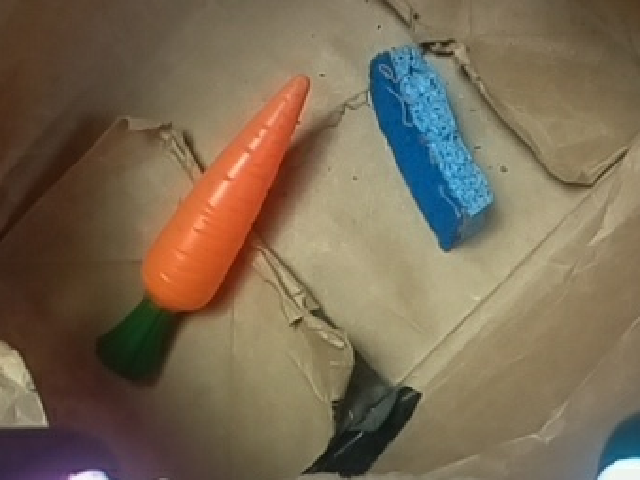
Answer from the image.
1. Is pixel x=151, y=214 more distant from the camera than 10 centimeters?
Yes
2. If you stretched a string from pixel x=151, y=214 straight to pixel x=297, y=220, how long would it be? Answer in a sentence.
I get 5.9 centimeters.
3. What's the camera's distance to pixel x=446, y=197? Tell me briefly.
Estimated at 22.1 centimeters.
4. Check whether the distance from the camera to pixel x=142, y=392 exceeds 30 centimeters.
No
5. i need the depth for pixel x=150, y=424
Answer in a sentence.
Pixel x=150, y=424 sits about 24.7 centimeters away.
